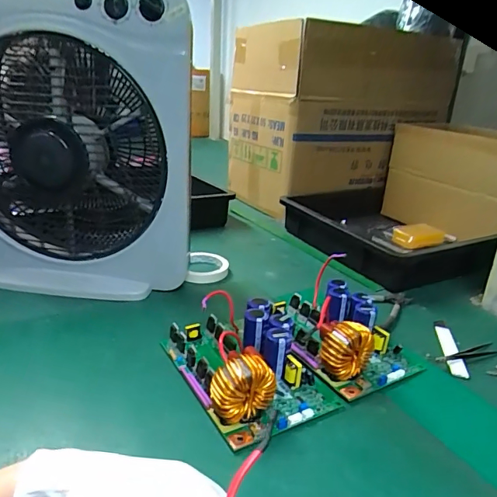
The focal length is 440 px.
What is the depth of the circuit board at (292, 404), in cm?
50.7
